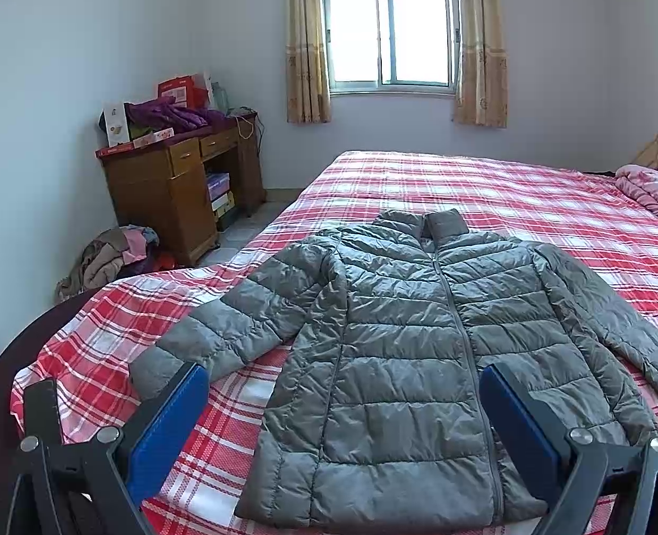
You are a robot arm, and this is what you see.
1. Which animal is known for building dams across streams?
The beaver
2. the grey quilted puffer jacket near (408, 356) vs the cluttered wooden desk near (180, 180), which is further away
the cluttered wooden desk
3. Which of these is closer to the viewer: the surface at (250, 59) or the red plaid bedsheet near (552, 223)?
the red plaid bedsheet near (552, 223)
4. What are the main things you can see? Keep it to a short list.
Jacket, bed, desk, window, curtains
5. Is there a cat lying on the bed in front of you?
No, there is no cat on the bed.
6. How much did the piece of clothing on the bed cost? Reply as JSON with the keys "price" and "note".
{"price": null, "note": "The price can't be told from the photo."}
